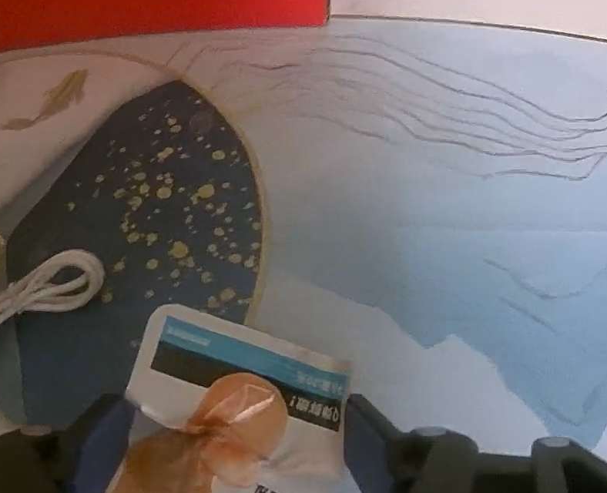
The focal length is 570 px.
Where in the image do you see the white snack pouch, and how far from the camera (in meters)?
(226, 440), 0.134 meters

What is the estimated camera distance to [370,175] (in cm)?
23.6

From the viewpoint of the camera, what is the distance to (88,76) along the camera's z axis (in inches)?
10.66

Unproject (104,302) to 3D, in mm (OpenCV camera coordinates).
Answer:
(-71, 20, 198)

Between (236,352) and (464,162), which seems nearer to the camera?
(236,352)

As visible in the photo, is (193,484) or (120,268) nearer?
(193,484)

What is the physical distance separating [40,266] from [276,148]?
0.359 ft

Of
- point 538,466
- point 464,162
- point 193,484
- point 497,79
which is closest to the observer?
point 538,466

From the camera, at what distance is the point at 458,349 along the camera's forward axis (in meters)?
0.193

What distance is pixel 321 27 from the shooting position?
29.6 centimetres

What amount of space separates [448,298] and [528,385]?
0.043m

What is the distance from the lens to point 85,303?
195 mm

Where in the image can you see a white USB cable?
(18,309)

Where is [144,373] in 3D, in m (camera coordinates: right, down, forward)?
(-0.040, 0.032, 0.139)

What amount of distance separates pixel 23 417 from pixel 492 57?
0.280 metres

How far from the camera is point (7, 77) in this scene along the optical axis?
273 millimetres

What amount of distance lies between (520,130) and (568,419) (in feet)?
0.453

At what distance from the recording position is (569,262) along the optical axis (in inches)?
8.48

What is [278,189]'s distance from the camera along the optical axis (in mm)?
230
